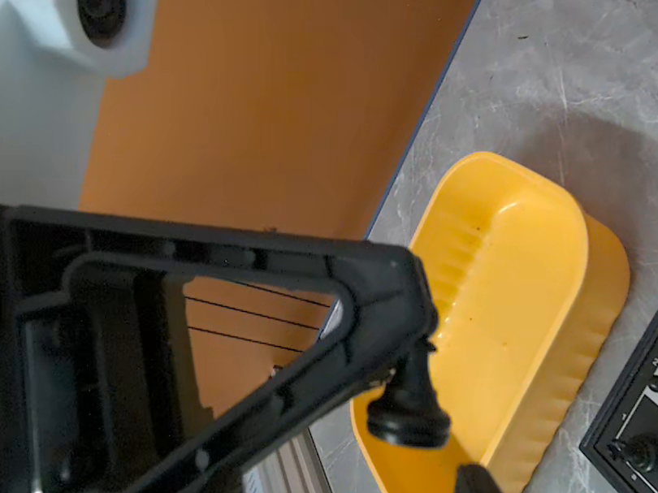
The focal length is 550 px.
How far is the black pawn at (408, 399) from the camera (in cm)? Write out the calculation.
Actual size ≈ 1.3 cm
Edge pixels: (367, 408), (436, 393)
Size in the image = √((436 − 367)² + (408 − 393)²) = 71 px
Depth = focal length × actual size ÷ size in the image = 550 × 1.3 ÷ 71 = 10.1 cm
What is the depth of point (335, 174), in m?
0.69
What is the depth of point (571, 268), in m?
0.40
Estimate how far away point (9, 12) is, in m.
0.13
